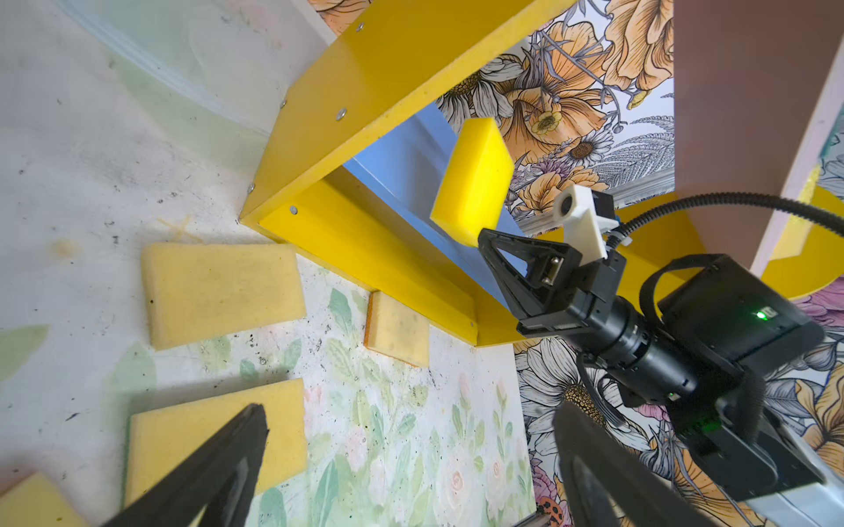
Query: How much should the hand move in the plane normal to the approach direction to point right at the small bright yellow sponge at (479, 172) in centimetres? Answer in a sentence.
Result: Adjust 5.6 centimetres right and 3.7 centimetres up.
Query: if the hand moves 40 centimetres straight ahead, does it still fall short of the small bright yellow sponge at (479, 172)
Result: No.
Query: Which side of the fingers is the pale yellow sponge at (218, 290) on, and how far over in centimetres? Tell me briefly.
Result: For the pale yellow sponge at (218, 290): 15.0 centimetres left.
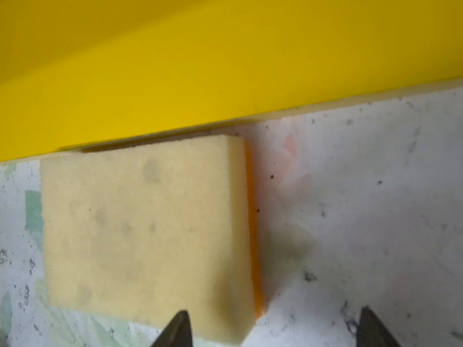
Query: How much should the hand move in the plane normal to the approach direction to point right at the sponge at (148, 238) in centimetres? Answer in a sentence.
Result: Adjust 4.9 centimetres left and 0.7 centimetres up.
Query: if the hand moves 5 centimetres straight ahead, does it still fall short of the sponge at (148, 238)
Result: No.
